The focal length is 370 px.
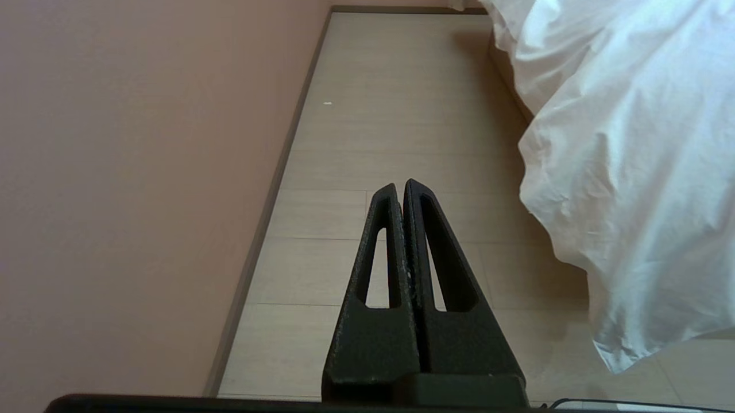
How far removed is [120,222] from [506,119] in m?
1.321

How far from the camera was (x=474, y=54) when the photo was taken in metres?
1.834

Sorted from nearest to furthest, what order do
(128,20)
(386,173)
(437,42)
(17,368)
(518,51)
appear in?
(17,368), (128,20), (518,51), (386,173), (437,42)

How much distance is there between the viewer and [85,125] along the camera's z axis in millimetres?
369

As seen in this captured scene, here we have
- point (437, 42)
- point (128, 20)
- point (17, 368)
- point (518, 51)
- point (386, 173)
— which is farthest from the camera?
point (437, 42)

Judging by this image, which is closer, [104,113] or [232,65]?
[104,113]

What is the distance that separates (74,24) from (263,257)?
633mm

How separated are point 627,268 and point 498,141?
2.931 feet

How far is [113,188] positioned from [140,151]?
2.67 inches

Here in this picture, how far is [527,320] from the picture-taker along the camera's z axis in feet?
2.662

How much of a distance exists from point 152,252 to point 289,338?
372 mm

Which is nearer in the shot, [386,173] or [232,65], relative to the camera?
[232,65]

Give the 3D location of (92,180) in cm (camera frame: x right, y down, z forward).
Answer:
(-28.9, -3.1, 37.9)

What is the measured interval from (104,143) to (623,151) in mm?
595

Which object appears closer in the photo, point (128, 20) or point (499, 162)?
point (128, 20)

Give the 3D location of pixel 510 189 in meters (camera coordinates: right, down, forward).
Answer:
(0.420, -0.067, 1.127)

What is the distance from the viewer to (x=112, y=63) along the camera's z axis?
40.5 centimetres

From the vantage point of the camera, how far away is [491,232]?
3.275 ft

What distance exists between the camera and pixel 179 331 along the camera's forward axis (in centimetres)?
56.5

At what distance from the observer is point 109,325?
16.20 inches

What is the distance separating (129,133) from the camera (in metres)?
0.435

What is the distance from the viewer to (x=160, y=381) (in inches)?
20.36

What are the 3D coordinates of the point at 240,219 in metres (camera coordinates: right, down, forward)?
(-0.287, 0.019, 0.812)
